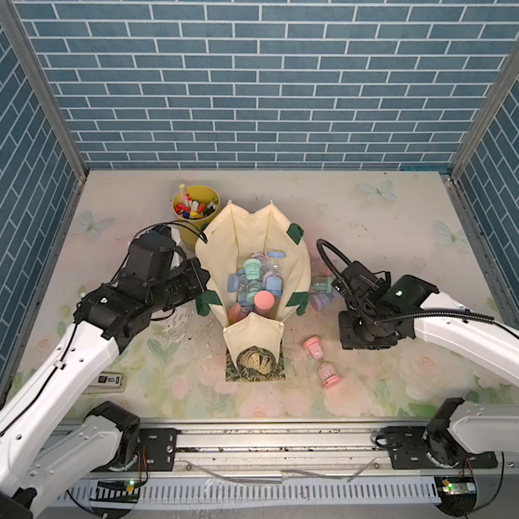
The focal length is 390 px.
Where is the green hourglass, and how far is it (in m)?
(252, 266), 0.928 m
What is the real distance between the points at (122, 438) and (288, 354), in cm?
37.4
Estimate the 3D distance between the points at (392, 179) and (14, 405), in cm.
109.6
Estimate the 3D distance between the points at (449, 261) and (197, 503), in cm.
79.8
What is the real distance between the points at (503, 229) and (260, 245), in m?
0.65
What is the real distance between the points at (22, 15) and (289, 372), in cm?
99.9
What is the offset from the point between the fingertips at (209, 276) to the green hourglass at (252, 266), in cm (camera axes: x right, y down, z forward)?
8.5, 0.2, 14.8
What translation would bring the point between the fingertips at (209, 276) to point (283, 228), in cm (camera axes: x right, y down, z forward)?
15.4, -9.0, 8.1
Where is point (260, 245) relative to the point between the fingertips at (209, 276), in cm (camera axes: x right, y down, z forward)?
10.6, -4.0, 20.6
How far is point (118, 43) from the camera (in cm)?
95.0
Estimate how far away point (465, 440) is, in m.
0.62
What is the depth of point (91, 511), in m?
0.69
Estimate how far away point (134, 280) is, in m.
0.57
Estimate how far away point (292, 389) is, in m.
0.83
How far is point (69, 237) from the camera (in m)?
1.07
